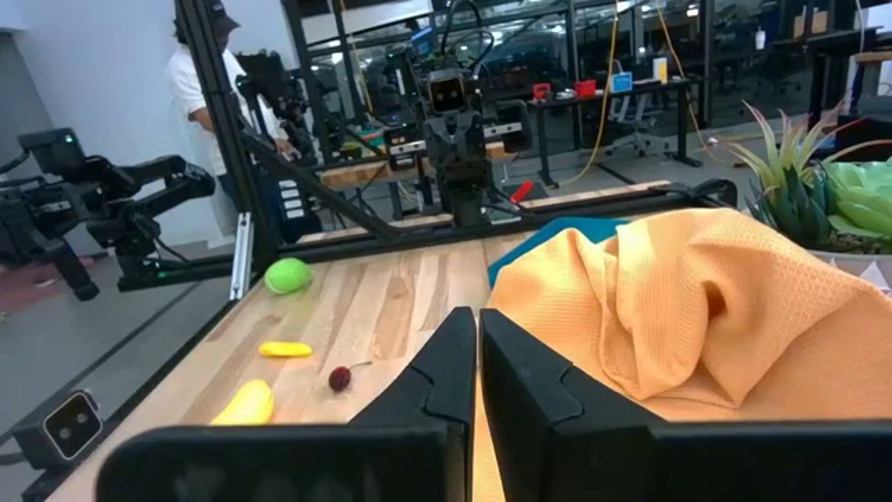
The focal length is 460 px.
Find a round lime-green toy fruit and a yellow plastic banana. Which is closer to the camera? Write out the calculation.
Round lime-green toy fruit: pixel (289, 274), depth ≈ 66.0 cm
Yellow plastic banana: pixel (248, 409), depth ≈ 38.2 cm
Compare the depths: 38.2 < 66.0
Answer: yellow plastic banana
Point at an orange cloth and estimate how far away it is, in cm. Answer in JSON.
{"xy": [694, 311], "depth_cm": 31.2}
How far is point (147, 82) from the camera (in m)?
3.410
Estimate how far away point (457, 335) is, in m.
0.088
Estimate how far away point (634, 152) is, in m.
4.641
